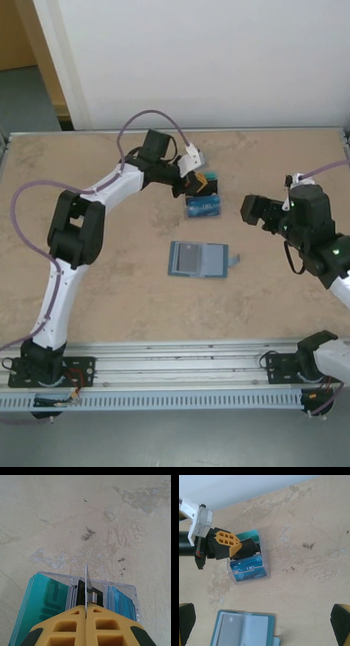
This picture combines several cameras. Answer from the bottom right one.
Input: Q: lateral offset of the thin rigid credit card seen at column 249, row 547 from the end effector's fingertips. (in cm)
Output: 3.4 left
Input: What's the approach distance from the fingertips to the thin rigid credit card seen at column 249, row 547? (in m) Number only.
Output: 0.258
